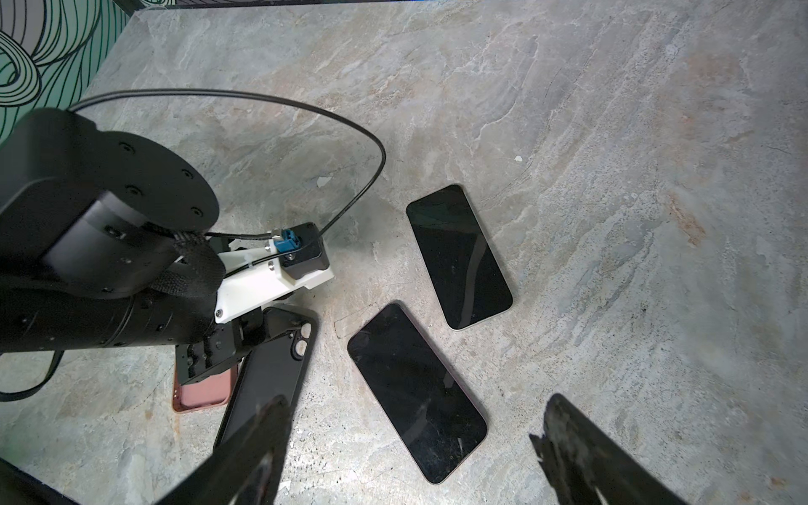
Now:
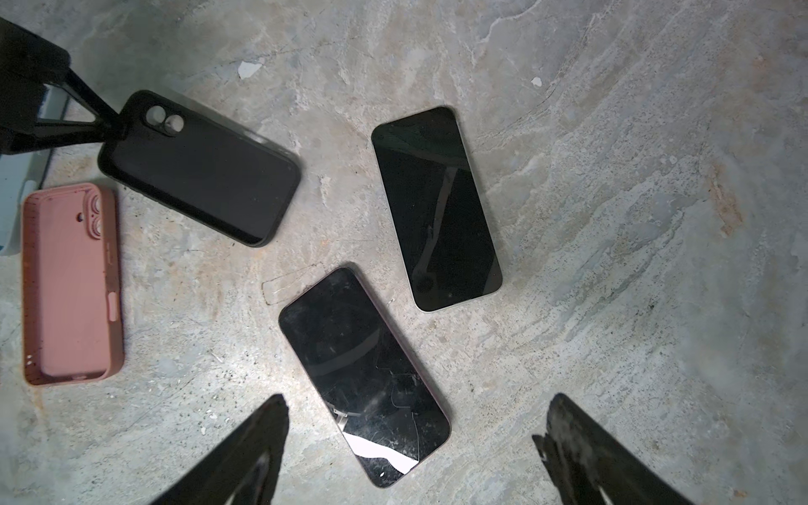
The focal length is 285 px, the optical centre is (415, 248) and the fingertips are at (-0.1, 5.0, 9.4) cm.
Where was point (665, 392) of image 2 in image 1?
[675, 383]
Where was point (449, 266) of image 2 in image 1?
[471, 294]
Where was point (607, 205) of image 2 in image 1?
[588, 235]
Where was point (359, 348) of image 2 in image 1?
[408, 365]
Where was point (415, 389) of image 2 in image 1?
[455, 396]
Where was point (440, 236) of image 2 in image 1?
[461, 274]
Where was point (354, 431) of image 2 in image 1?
[409, 435]
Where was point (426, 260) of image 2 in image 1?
[452, 292]
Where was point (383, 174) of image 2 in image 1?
[416, 235]
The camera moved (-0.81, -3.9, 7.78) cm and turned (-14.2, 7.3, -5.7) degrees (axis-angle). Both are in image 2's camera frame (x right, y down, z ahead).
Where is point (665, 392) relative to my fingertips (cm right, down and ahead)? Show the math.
Same point in image 1: (675, 383)
Lens distortion: small
With the camera's turn undone = (675, 383) rotated by (14.2, -7.3, 5.7) degrees = (589, 315)
Parallax in y = 315 − 392 = -77 px
Pixels from centre = 315 − 248 = 67 px
Depth = (focal length × move down − pixels from centre × move ahead) ÷ parallax = (285 × (-3.9) − 67 × 7.78) ÷ (-77) = (-1111.5 − 521.26) ÷ (-77) = -1632.76 ÷ (-77) = 21.2 cm
Right of the camera ≈ 18.7 cm
Down from the camera ≈ 10.1 cm
Offset = (right, down, depth) − fingertips = (18.7, 10.1, 21.2) − (-0.1, 5.0, 9.4) = (18.8, 5.1, 11.8) cm
If I closed now, would that point be between the fingertips? no
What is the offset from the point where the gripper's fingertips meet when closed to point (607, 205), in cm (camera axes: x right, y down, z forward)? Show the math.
Same point in image 1: (588, 235)
Lens distortion: small
With the camera's turn undone = (588, 235) rotated by (14.2, -7.3, 5.7) degrees = (550, 181)
Parallax in x = 550 − 607 = -57 px
Pixels from centre = 550 − 415 = 135 px
Depth = (focal length × move right − pixels from centre × move ahead) ÷ parallax = (285 × (-0.81) − 135 × 7.78) ÷ (-57) = (-230.85 − 1050.3) ÷ (-57) = -1281.15 ÷ (-57) = 22.5 cm
Right of the camera ≈ 15.1 cm
Down from the camera ≈ -3.2 cm
Offset = (right, down, depth) − fingertips = (15.1, -3.2, 22.5) − (-0.1, 5.0, 9.4) = (15.2, -8.2, 13.1) cm
If I closed now, would that point be between the fingertips? no
